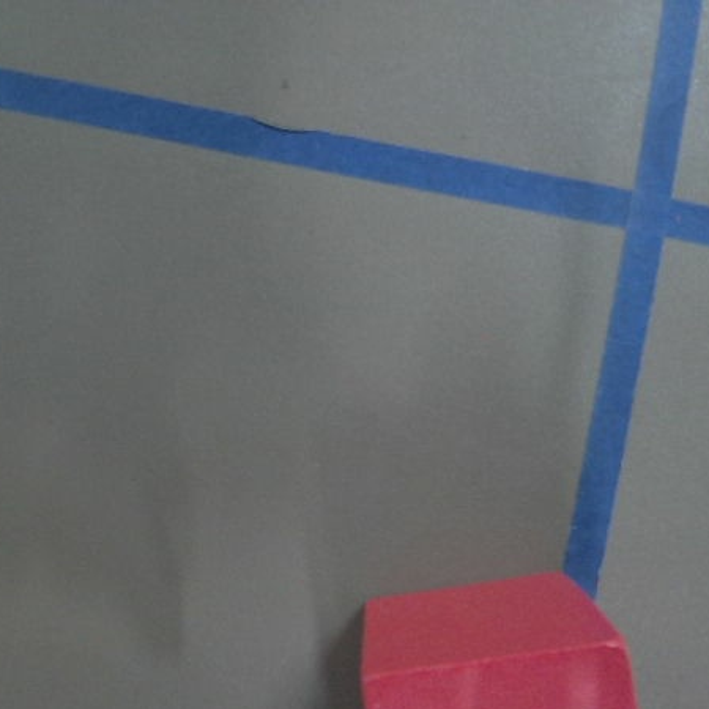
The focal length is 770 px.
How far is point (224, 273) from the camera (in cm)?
19.4
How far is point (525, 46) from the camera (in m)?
0.198
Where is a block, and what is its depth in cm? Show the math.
Location: (497, 668)
Endpoints: (363, 664), (629, 664)
Size in pixels = 629 − 363 = 266 px
Actual size ≈ 5.2 cm
Distance = focal length × actual size ÷ size in pixels = 770 × 5.2 ÷ 266 = 15.1 cm
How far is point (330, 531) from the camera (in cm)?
19.5
